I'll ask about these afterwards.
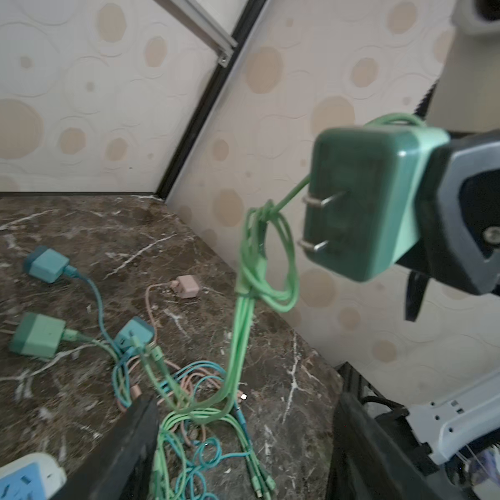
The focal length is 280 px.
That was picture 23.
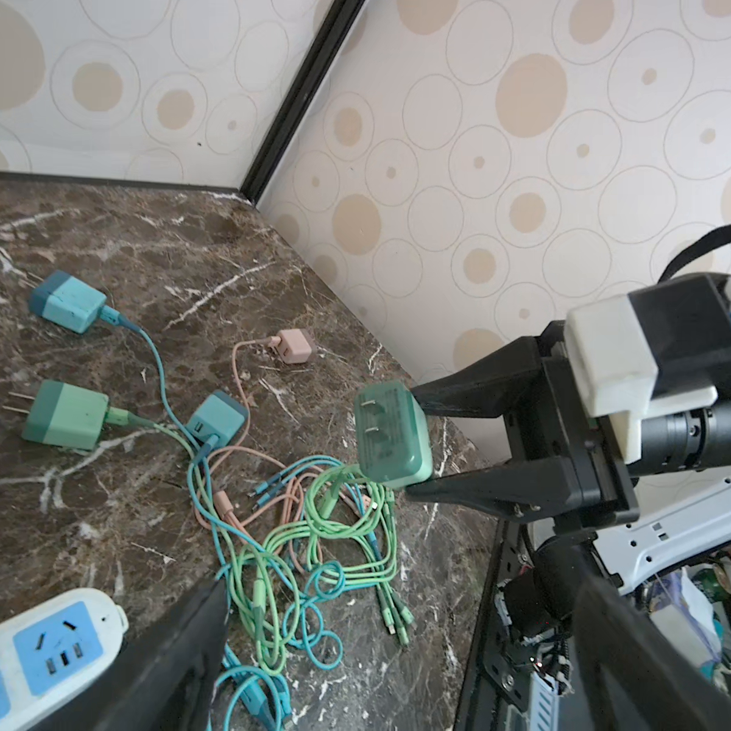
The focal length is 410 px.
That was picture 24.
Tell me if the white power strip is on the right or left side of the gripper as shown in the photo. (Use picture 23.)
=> Left
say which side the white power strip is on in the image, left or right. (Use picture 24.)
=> Left
